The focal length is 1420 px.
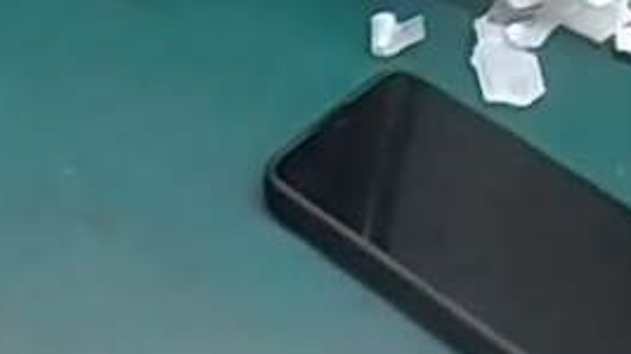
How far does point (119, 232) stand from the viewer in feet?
1.490

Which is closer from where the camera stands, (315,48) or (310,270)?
(310,270)

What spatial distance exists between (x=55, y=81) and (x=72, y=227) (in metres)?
0.073

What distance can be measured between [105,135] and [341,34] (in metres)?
0.102

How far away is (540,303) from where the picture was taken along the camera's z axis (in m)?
0.445

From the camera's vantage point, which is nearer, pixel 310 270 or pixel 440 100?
pixel 310 270

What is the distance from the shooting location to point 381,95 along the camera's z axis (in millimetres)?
498

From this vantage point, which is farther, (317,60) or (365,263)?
(317,60)

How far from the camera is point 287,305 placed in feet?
1.442

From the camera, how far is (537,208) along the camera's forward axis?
1.536 ft

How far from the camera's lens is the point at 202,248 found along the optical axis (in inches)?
17.81

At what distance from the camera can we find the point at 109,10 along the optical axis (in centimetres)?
53.6

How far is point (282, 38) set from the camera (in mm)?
529

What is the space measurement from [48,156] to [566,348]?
178 millimetres

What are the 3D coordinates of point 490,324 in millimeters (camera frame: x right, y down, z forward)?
(53, 45, 441)

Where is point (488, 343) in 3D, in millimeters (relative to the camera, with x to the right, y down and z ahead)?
(52, 50, 437)

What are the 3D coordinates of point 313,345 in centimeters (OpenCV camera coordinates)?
(-0.1, 5.1, 43.0)

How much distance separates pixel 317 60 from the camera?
20.46 inches

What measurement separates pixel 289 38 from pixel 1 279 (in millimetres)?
154

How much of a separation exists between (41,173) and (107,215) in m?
0.029

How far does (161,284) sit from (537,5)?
19.4 cm
